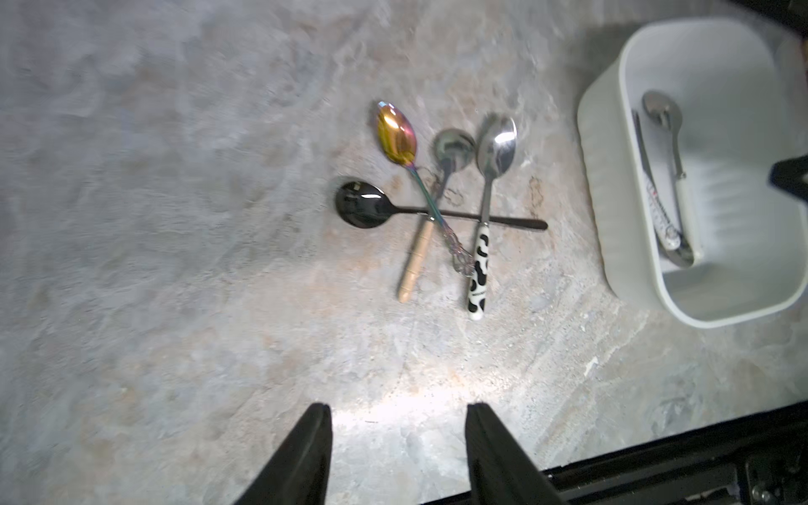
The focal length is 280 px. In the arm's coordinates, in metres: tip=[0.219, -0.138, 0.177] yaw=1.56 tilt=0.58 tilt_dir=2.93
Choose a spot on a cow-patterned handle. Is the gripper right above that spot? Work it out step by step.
Cow-patterned handle: at (480, 270)
Spot straight below the gripper: (375, 334)
Error right in the picture ≈ 0.099 m
Error up in the picture ≈ 0.054 m
Picture right, in the arm's axes = (cos(yaw), sin(yaw)) = (cos(1.56), sin(1.56)) = (0.011, 1.000)
Picture up, in the arm's axes = (-sin(yaw), cos(yaw)) = (-1.000, 0.011)
Move = error right × picture right + error up × picture up = 0.099 × (0.011, 1.000) + 0.054 × (-1.000, 0.011) = (-0.053, 0.100) m
New position = tip + move = (0.219, -0.138) + (-0.053, 0.100) = (0.166, -0.038) m
Length of the move = √((-0.053)² + 0.100²) = 0.113 m
Lined up (within 0.02 m)? 0.113 ≥ 0.02, so no
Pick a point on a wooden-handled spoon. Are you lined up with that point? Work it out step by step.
Wooden-handled spoon: at (453, 146)
Spot straight below the gripper: (375, 334)
Error right in the picture ≈ 0.076 m
Error up in the picture ≈ 0.171 m
Picture right, in the arm's axes = (cos(yaw), sin(yaw)) = (cos(1.56), sin(1.56)) = (0.011, 1.000)
Picture up, in the arm's axes = (-sin(yaw), cos(yaw)) = (-1.000, 0.011)
Move = error right × picture right + error up × picture up = 0.076 × (0.011, 1.000) + 0.171 × (-1.000, 0.011) = (-0.170, 0.078) m
New position = tip + move = (0.219, -0.138) + (-0.170, 0.078) = (0.049, -0.060) m
Length of the move = √((-0.170)² + 0.078²) = 0.187 m
Lined up (within 0.02 m)? 0.187 ≥ 0.02, so no
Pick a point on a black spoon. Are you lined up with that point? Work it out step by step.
Black spoon: at (363, 205)
Spot straight below the gripper: (375, 334)
Error right in the picture ≈ -0.012 m
Error up in the picture ≈ 0.110 m
Picture right, in the arm's axes = (cos(yaw), sin(yaw)) = (cos(1.56), sin(1.56)) = (0.011, 1.000)
Picture up, in the arm's axes = (-sin(yaw), cos(yaw)) = (-1.000, 0.011)
Move = error right × picture right + error up × picture up = -0.012 × (0.011, 1.000) + 0.110 × (-1.000, 0.011) = (-0.110, -0.011) m
New position = tip + move = (0.219, -0.138) + (-0.110, -0.011) = (0.109, -0.149) m
Length of the move = √((-0.110)² + (-0.011)²) = 0.111 m
Lined up (within 0.02 m)? 0.111 ≥ 0.02, so no
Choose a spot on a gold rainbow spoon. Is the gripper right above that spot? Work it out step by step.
Gold rainbow spoon: at (396, 133)
Spot straight below the gripper: (375, 334)
Error right in the picture ≈ 0.017 m
Error up in the picture ≈ 0.172 m
Picture right, in the arm's axes = (cos(yaw), sin(yaw)) = (cos(1.56), sin(1.56)) = (0.011, 1.000)
Picture up, in the arm's axes = (-sin(yaw), cos(yaw)) = (-1.000, 0.011)
Move = error right × picture right + error up × picture up = 0.017 × (0.011, 1.000) + 0.172 × (-1.000, 0.011) = (-0.172, 0.019) m
New position = tip + move = (0.219, -0.138) + (-0.172, 0.019) = (0.047, -0.119) m
Length of the move = √((-0.172)² + 0.019²) = 0.173 m
Lined up (within 0.02 m)? 0.173 ≥ 0.02, so no
